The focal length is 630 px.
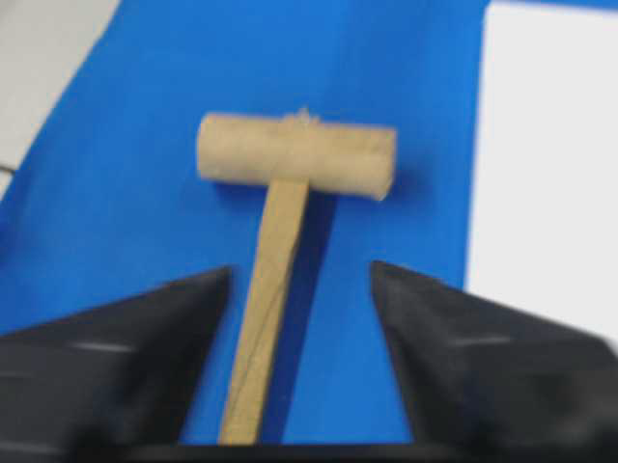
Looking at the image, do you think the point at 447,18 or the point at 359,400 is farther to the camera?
the point at 447,18

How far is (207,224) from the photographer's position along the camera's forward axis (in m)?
0.38

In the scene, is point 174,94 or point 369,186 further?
point 174,94

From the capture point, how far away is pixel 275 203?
361 millimetres

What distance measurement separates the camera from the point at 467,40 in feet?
1.49

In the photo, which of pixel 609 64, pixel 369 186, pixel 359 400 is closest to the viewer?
pixel 359 400

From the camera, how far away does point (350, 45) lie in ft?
1.51

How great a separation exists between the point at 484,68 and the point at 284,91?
0.14m

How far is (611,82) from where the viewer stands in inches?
16.31

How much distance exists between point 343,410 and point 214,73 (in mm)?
264

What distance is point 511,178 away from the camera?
37.2cm

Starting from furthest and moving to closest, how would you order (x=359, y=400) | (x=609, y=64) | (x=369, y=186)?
(x=609, y=64) → (x=369, y=186) → (x=359, y=400)

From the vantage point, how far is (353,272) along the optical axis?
34.9cm

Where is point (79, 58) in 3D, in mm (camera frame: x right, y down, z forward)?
(-171, -138, 475)

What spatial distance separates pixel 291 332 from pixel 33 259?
0.530ft

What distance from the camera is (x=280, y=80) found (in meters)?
0.44

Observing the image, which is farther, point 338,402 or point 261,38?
point 261,38

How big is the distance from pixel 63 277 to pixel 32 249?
0.03 m

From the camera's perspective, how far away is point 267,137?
0.37 meters

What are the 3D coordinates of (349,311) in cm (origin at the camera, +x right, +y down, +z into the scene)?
(2.3, 3.8, 33.5)

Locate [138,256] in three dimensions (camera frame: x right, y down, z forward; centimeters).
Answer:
(-9.7, 0.9, 36.6)

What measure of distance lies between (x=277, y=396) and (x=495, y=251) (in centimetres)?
14.2

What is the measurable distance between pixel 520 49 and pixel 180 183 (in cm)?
25.4
